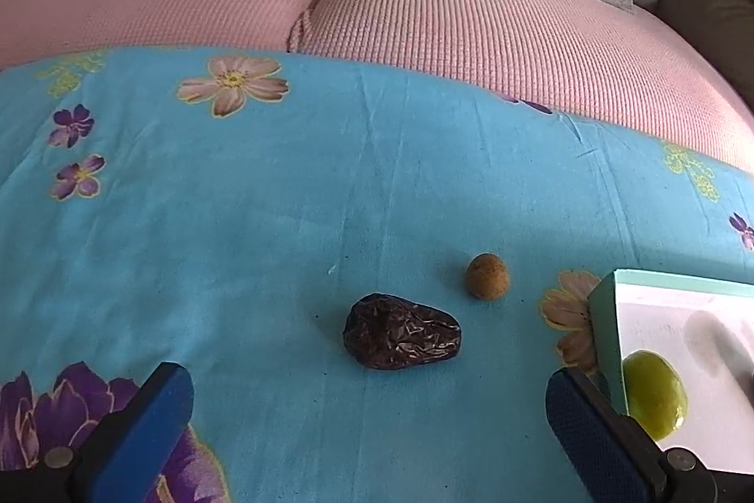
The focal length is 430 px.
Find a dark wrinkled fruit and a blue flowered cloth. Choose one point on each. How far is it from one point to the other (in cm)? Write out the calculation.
Dark wrinkled fruit: at (387, 333), depth: about 18.0 cm
Blue flowered cloth: at (117, 213), depth: about 22.6 cm
Difference across the image: about 16.9 cm
Depth difference = 22.6 - 18.0 = 4.6 cm
Distance = sqrt(difference across the image^2 + depth difference^2) = sqrt(16.9^2 + 4.6^2) = 17.5 cm
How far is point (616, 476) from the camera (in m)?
0.07
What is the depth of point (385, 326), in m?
0.18
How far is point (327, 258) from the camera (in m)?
0.23
